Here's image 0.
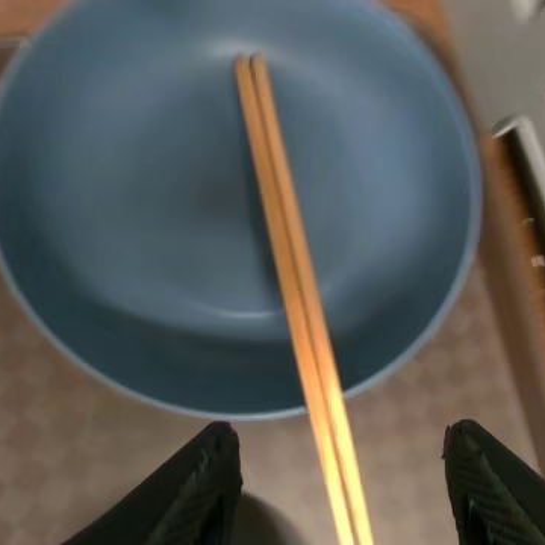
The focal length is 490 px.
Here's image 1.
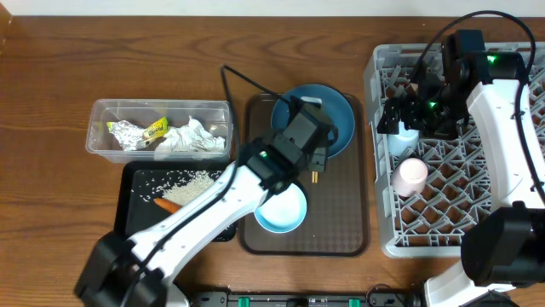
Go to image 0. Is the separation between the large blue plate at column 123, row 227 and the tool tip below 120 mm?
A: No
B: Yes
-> A
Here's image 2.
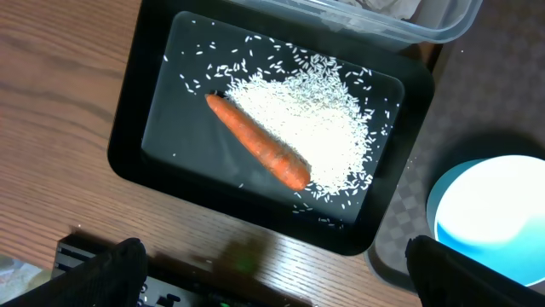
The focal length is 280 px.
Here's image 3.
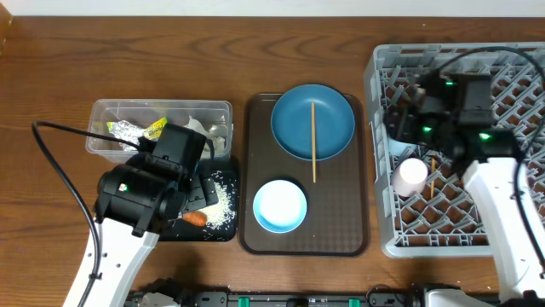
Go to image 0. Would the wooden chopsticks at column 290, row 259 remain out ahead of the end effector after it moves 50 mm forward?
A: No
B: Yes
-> B
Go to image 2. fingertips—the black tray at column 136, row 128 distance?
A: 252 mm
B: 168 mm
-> A
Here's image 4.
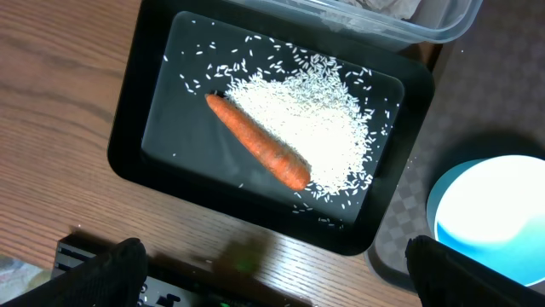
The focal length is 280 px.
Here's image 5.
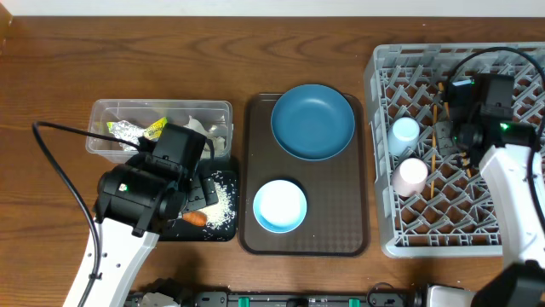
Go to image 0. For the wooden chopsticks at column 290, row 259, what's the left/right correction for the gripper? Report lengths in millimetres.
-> left 20 mm
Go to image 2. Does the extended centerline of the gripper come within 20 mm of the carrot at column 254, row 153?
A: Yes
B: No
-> B
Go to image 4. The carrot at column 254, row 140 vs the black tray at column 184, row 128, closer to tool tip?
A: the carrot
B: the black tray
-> A
